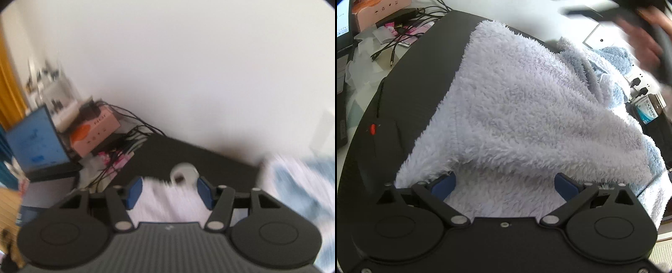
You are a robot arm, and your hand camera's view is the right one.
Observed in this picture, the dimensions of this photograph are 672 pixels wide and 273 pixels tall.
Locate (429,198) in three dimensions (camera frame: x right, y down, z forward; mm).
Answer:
(-40, 33, 72)

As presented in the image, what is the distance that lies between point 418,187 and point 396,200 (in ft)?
0.059

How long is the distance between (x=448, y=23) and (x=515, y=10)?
0.596ft

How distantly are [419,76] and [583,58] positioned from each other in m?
0.319

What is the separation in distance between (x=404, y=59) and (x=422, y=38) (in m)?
0.071

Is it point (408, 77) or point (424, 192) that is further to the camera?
point (408, 77)

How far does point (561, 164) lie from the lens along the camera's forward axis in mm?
134

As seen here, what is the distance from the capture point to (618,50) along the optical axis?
337 millimetres

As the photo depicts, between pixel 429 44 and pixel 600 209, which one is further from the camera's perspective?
pixel 429 44

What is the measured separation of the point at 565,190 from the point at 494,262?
8.6 cm

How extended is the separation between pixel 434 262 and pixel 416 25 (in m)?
0.427

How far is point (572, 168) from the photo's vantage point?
0.442 ft

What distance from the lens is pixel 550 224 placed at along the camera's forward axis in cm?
5.6

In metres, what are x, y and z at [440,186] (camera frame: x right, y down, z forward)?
(-0.045, 0.034, 0.099)

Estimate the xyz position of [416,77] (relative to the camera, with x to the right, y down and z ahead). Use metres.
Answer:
(-0.124, -0.084, 0.182)

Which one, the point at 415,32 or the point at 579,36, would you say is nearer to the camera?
the point at 415,32

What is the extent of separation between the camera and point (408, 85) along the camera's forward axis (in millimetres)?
172

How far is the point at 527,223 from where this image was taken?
0.058m

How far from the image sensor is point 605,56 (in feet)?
1.193

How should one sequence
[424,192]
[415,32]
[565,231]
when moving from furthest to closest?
[415,32]
[424,192]
[565,231]

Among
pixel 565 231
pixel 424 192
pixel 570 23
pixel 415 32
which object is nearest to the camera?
pixel 565 231

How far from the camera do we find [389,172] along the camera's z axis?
0.122m

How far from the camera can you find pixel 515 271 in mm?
35
